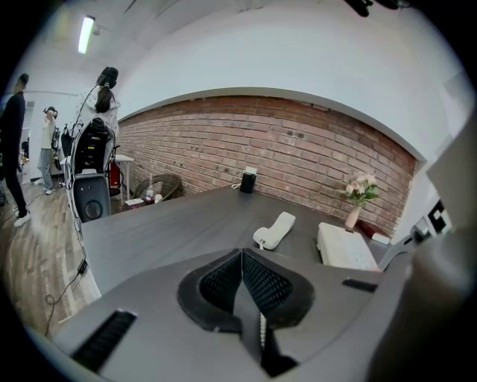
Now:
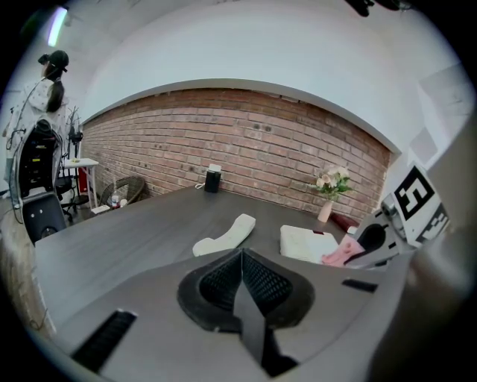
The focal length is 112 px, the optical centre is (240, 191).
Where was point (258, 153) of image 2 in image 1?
[291, 158]
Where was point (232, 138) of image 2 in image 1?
[267, 143]
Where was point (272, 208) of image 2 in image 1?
[303, 211]
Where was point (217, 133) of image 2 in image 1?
[252, 138]
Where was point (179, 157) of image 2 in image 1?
[214, 159]
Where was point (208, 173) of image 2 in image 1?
[244, 175]
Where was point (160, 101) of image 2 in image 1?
[196, 106]
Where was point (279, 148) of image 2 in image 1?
[311, 154]
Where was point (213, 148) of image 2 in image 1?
[248, 152]
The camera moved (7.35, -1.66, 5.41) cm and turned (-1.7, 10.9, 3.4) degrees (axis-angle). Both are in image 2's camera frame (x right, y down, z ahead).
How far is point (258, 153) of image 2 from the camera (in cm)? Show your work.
Same point in image 1: (291, 158)
Lens distortion: small
With the camera's turn undone = (291, 158) rotated by (1.7, -10.9, -3.4) degrees = (265, 154)
Parallax in x = 265 - 258 = 7 px, too small to triangulate
Estimated depth: about 66.8 cm
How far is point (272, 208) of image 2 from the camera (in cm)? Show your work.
Same point in image 1: (303, 211)
Lens distortion: too large to triangulate
Estimated depth: about 60.6 cm
